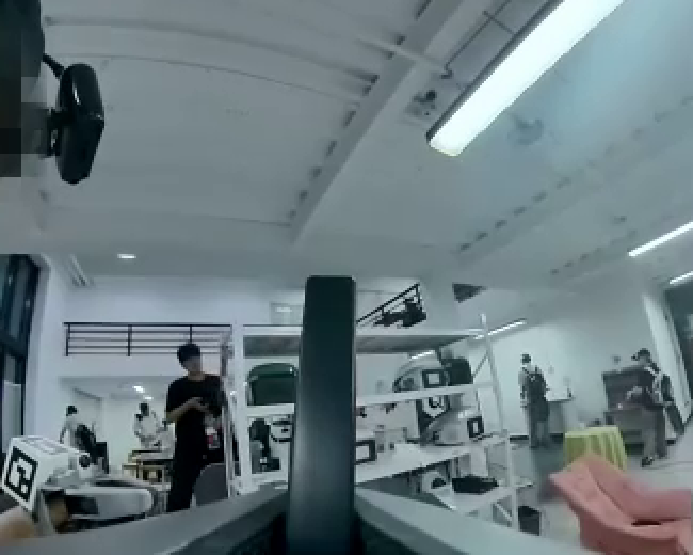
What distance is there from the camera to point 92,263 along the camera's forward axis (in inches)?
234.06

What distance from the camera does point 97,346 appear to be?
6.256 m

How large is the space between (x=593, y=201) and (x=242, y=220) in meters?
3.300

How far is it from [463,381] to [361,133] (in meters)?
1.930

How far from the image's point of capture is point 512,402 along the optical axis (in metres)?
5.541

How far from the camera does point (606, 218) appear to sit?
10.307ft

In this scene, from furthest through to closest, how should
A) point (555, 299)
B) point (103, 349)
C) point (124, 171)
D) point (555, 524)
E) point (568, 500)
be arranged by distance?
point (103, 349), point (555, 299), point (555, 524), point (124, 171), point (568, 500)

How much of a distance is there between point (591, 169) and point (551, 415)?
14.447 feet

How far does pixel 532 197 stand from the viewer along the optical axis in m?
2.725

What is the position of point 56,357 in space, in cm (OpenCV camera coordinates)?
(-651.0, 156.9, 545.1)

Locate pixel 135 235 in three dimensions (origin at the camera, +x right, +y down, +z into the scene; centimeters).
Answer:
(-151.0, -34.5, 206.9)

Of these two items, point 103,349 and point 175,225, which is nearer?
point 175,225

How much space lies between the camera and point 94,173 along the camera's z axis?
5.587 ft

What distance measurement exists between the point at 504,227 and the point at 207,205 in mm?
2676

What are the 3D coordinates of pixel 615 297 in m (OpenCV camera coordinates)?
(4.114, 0.164, 4.221)

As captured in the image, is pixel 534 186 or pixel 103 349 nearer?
pixel 534 186

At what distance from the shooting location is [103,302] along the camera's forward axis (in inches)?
258.67

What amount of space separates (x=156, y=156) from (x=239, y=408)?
5.124 feet

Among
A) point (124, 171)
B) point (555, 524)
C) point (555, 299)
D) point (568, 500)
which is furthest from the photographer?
point (555, 299)

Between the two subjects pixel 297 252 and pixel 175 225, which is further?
pixel 297 252

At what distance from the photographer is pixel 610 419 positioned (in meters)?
3.934

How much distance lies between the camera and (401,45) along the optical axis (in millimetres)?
1391

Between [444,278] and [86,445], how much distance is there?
22.522 feet
